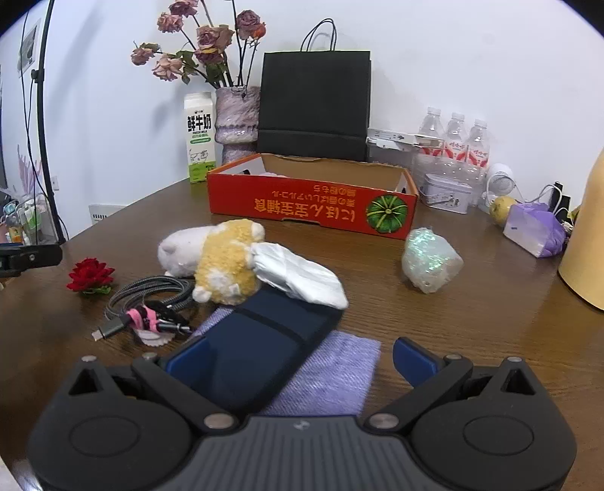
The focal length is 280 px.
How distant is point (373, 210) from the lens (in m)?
0.375

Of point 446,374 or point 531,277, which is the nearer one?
point 446,374

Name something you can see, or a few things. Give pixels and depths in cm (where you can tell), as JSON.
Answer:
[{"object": "open red cardboard box", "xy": [313, 204], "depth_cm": 39.4}, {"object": "coiled grey cable", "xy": [151, 298]}, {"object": "tin", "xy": [446, 193], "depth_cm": 52.2}, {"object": "plush toy", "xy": [219, 259], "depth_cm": 22.7}, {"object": "rose", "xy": [90, 275], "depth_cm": 23.6}, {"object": "white crumpled wrapper", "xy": [302, 274], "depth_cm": 19.6}]

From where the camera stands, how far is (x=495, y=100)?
471 mm

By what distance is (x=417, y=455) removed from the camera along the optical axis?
1.72 inches

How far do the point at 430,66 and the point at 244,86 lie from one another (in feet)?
1.474

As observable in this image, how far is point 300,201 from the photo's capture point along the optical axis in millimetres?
396

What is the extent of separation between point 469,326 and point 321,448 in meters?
0.244

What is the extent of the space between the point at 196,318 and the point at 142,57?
0.711 meters

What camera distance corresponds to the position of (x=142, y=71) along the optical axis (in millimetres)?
659

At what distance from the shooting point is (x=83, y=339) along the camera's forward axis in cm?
19.5

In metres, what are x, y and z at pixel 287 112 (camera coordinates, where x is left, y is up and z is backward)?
(0.035, 0.359, -0.555)

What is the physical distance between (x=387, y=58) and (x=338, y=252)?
54.2 cm

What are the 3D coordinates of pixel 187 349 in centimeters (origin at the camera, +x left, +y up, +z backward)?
(4.8, -3.2, -10.6)

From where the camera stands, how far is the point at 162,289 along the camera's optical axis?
0.260 metres

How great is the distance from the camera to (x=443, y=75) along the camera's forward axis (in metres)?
0.489

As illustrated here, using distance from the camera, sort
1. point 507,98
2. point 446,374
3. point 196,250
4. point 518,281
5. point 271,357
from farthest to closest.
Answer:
point 507,98, point 518,281, point 196,250, point 271,357, point 446,374

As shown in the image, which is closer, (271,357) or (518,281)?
(271,357)
